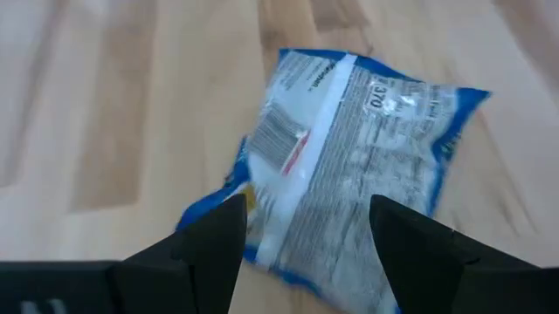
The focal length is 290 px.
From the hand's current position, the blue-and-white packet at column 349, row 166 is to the right.
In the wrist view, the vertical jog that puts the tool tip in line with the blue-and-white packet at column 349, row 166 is 0.2 cm up.
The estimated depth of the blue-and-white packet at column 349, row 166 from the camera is 14.3 cm.
